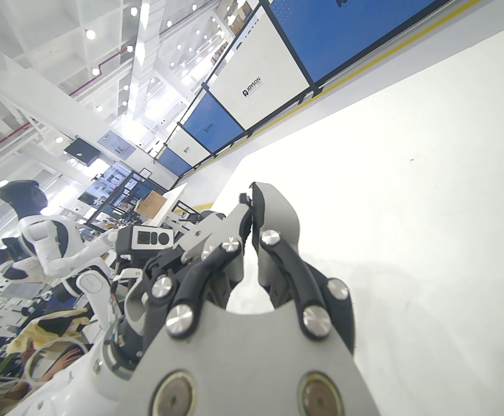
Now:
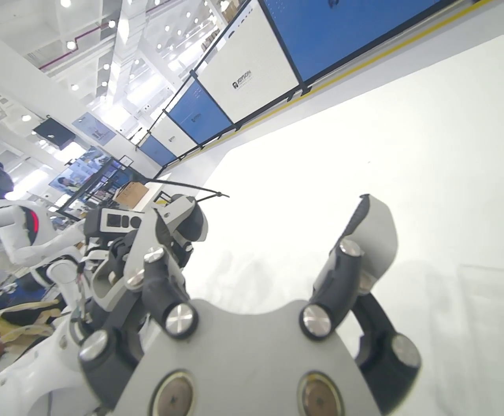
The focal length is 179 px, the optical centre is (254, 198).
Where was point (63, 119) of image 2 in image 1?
[89, 138]
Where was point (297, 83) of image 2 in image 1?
[307, 85]
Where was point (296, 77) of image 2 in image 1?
[306, 79]
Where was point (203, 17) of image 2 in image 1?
[211, 33]
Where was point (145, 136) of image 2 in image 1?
[162, 149]
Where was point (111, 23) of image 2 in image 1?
[129, 47]
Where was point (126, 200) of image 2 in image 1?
[146, 210]
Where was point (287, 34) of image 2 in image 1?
[295, 38]
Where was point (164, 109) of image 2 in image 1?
[179, 122]
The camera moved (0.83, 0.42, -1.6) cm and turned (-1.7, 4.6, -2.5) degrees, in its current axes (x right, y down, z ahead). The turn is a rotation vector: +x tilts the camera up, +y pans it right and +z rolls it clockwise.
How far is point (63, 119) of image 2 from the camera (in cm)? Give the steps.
Same point in image 1: (89, 138)
Lens distortion: too large to triangulate
Estimated depth ≈ 371.0 cm
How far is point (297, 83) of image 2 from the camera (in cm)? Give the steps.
Same point in image 1: (307, 85)
Lens distortion: small
With the camera's turn undone = (307, 85) rotated by (1.7, -4.6, 2.5) degrees = (297, 82)
Parallax in y = 82 - 83 = -1 px, too small to triangulate
Estimated depth ≈ 212.1 cm
